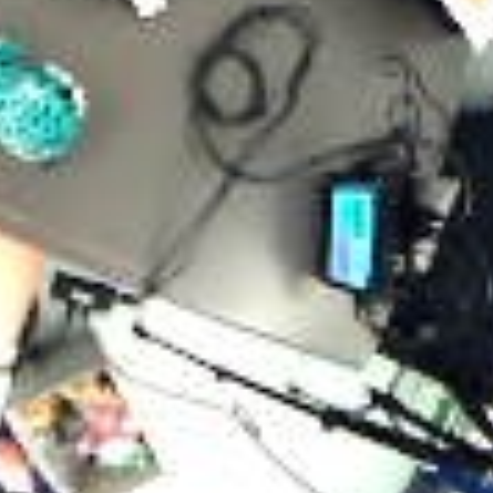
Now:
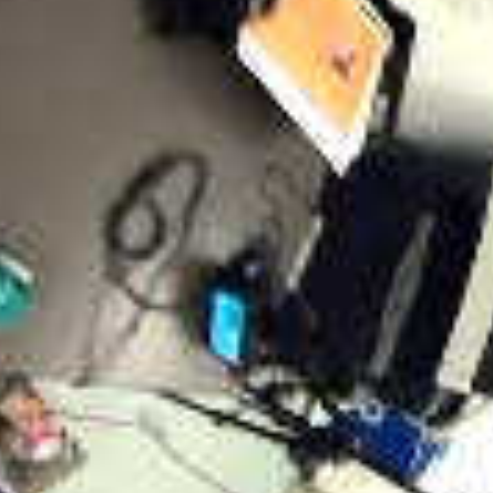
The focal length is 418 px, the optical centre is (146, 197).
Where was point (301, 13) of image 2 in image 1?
out of view
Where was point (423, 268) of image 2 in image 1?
out of view
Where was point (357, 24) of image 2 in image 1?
out of view
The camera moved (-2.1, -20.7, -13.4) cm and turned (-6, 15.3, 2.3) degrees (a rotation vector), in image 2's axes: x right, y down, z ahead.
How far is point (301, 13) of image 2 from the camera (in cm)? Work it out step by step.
In image 1: out of view, so can't triangulate
Depth ≈ 53.9 cm
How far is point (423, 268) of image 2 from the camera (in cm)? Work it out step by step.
In image 1: out of view, so can't triangulate
Depth ≈ 90.2 cm
